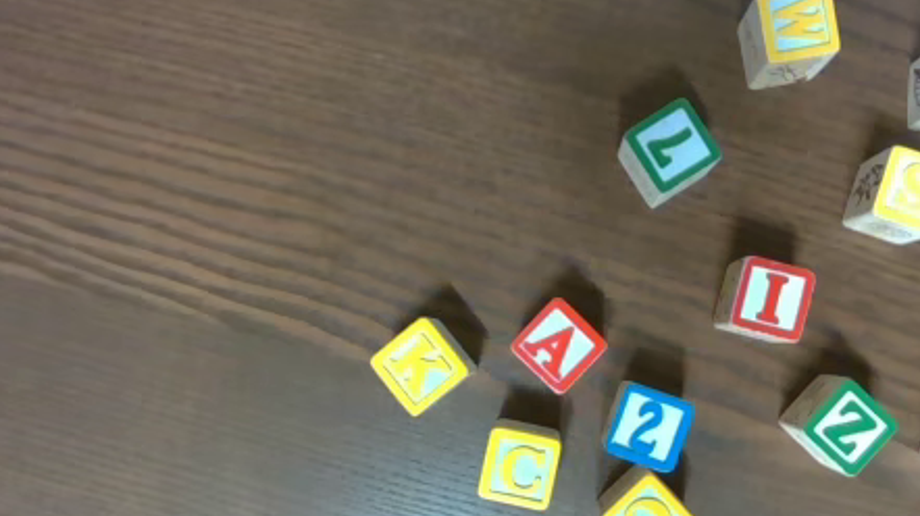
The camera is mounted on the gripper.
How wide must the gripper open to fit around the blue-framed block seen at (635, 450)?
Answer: Maybe 3.2 cm.
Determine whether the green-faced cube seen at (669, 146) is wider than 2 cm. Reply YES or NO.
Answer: YES
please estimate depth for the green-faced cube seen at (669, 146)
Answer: Close to 27.4 cm.
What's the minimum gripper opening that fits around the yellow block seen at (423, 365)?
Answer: About 3.3 cm, judging by the image.
